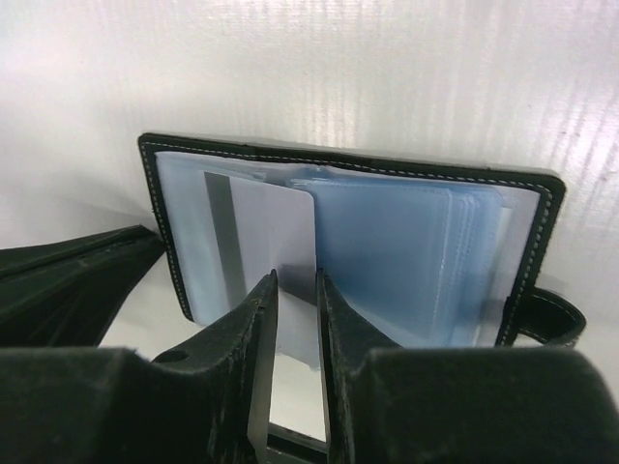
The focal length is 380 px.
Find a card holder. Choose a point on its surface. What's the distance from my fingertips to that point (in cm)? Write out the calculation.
Where the fingertips would meet: at (296, 284), depth ≈ 14.9 cm
Card holder: at (432, 248), depth ≈ 12.9 cm
Forward = object depth - fingertip depth = 12.9 - 14.9 = -2.0 cm
Right of the fingertips ≈ 4.7 cm
Down from the fingertips ≈ -1.5 cm
Total distance = √(forward² + right² + down²) = √((-2.0)² + 4.7² + (-1.5)²) = 5.3 cm
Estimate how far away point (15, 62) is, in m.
0.164
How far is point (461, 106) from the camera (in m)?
0.111
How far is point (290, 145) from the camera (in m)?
0.137
